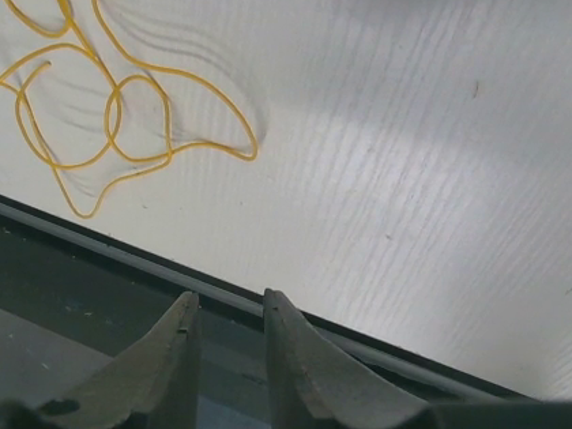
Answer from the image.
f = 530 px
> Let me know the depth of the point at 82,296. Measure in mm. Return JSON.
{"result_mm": 388}
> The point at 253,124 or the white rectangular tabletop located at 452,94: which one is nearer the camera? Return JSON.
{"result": "white rectangular tabletop located at 452,94"}
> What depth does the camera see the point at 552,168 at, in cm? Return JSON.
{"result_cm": 20.3}
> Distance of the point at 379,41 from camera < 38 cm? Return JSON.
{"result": true}
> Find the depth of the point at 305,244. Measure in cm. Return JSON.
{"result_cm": 27.4}
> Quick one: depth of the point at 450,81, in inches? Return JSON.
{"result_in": 7.5}
